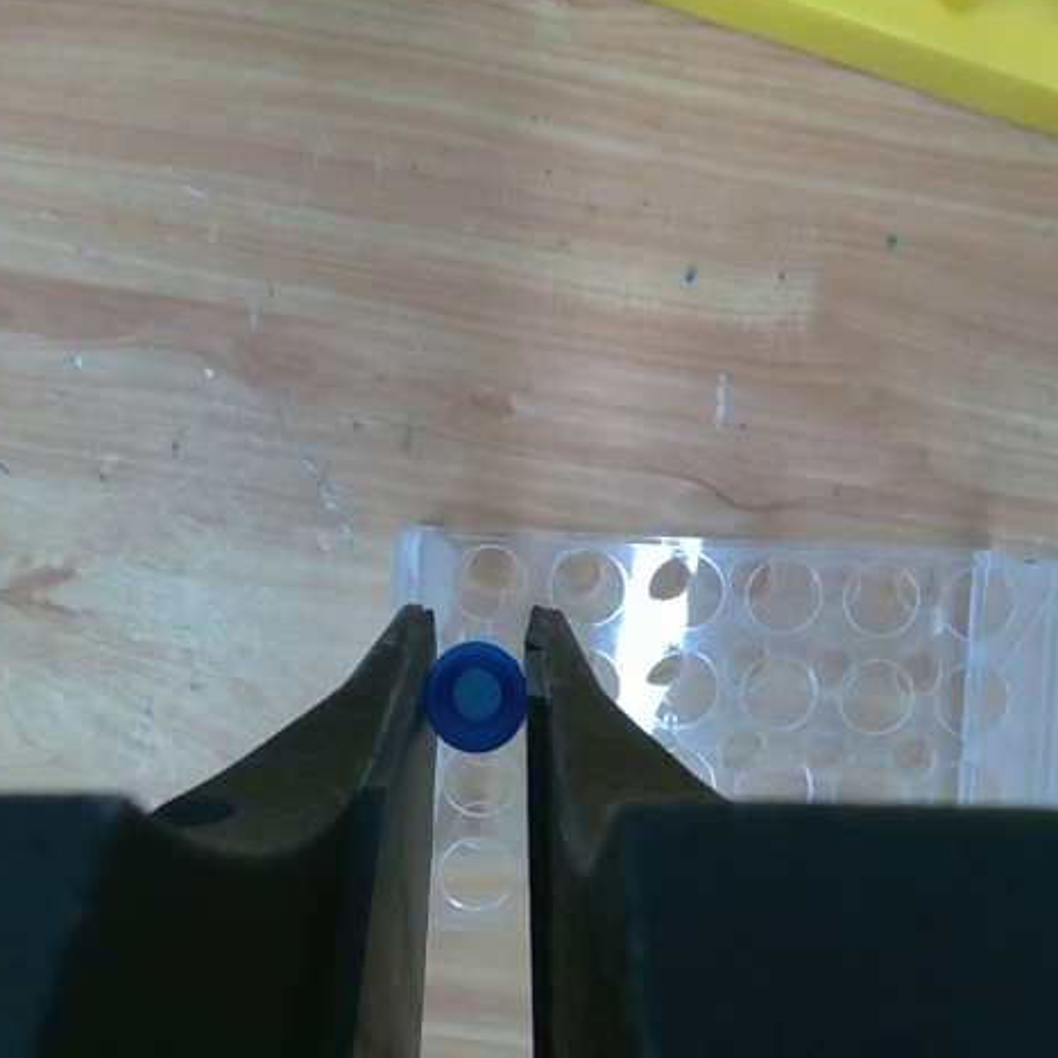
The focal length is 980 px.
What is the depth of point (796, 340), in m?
0.217
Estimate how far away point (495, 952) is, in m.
0.221
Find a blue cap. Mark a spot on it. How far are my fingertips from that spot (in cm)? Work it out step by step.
Where the fingertips would meet: pixel (486, 636), depth: about 14.9 cm
Blue cap: pixel (476, 685), depth: about 12.0 cm
Forward = object depth - fingertip depth = 12.0 - 14.9 = -2.9 cm
Right of the fingertips: about 0.0 cm
Down from the fingertips: about 0.2 cm
Distance = sqrt(forward^2 + right^2 + down^2) = sqrt((-2.9)^2 + 0.0^2 + 0.2^2) = 2.9 cm
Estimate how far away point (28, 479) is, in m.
0.218
